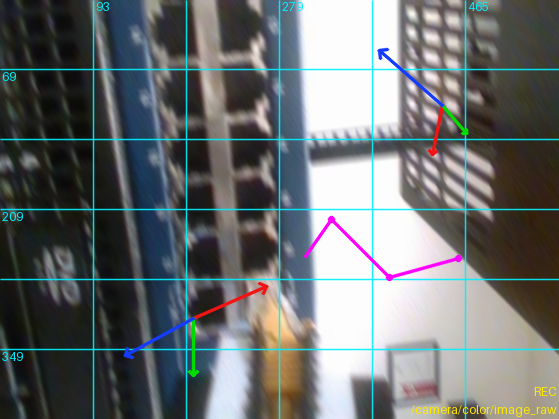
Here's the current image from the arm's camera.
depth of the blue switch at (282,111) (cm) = 16.2
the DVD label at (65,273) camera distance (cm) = 15.3
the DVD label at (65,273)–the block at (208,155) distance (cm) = 4.3
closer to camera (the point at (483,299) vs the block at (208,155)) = block at (208,155)
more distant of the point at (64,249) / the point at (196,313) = point at (196,313)
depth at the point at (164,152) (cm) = 16.0
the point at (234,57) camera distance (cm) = 15.5
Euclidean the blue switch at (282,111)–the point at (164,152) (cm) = 3.0
